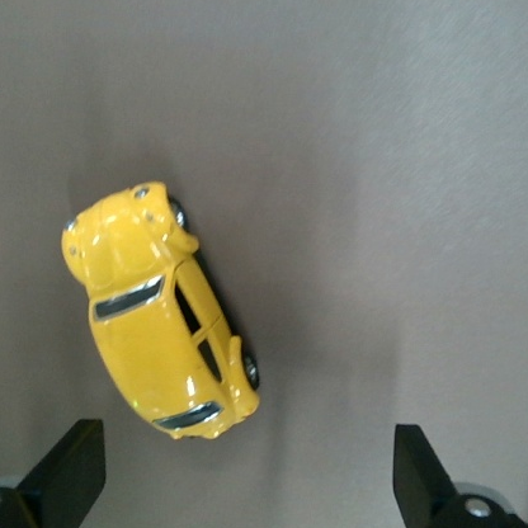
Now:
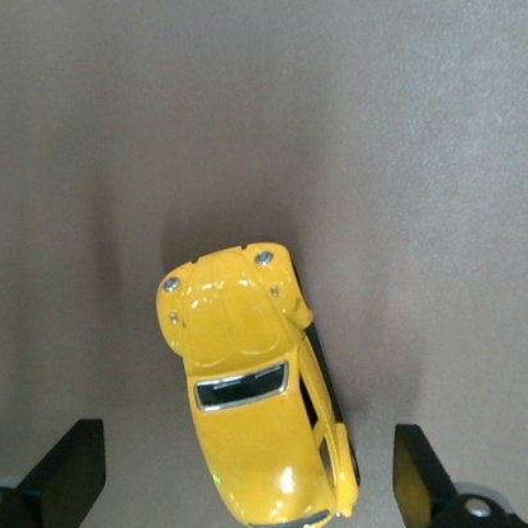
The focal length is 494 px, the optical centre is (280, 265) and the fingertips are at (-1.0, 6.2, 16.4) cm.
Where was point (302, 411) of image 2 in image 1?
[177, 313]
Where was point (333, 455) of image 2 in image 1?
[217, 355]
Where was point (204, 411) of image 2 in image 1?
[99, 322]
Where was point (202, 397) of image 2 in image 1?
[98, 313]
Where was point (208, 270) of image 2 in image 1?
[99, 209]
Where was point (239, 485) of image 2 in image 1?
[133, 381]
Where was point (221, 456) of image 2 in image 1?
[115, 358]
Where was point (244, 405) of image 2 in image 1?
[129, 312]
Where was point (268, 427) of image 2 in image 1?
[149, 328]
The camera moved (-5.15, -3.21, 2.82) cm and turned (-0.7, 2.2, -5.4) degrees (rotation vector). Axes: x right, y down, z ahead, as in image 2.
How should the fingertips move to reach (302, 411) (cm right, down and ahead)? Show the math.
Match in image 1: (177, 313)
Lens distortion: small
Without the rotation = (177, 313) rotated by (0.7, -2.2, 5.4) degrees = (153, 296)
Parallax in x = 153 - 302 = -149 px
Pixels from centre = 153 - 280 = -127 px
Depth = (focal length * move right - pixels from centre * move ahead) / parallax = (494 * (-5.15) - (-127) * 2.82) / (-149) = (-2544.1 - (-358.14)) / (-149) = -2185.96 / (-149) = 14.7 cm
Right of the camera = (x - centre x) * depth / focal length = (302 - 280) * 14.7 / 494 = 0.7 cm
Down from the camera = (y - centre y) * depth / focal length = (411 - 265) * 14.7 / 494 = 4.3 cm
From the fingertips = (right, down, depth) - fingertips = (0.7, 4.3, 14.7) - (-1.0, 6.2, 16.4) = (1.7, -1.9, -1.7) cm
Between the fingers? no
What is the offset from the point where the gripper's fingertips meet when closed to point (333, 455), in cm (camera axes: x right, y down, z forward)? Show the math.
Match in image 1: (217, 355)
Lens distortion: small
Without the rotation = (217, 355) rotated by (0.7, -2.2, 5.4) degrees = (190, 342)
Parallax in x = 190 - 333 = -143 px
Pixels from centre = 190 - 280 = -90 px
Depth = (focal length * move right - pixels from centre * move ahead) / parallax = (494 * (-5.15) - (-90) * 2.82) / (-143) = (-2544.1 - (-253.8)) / (-143) = -2290.3 / (-143) = 16.0 cm
Right of the camera = (x - centre x) * depth / focal length = (333 - 280) * 16.0 / 494 = 1.7 cm
Down from the camera = (y - centre y) * depth / focal length = (455 - 265) * 16.0 / 494 = 6.2 cm
From the fingertips = (right, down, depth) - fingertips = (1.7, 6.2, 16.0) - (-1.0, 6.2, 16.4) = (2.7, 0.0, -0.4) cm
Between the fingers? maybe
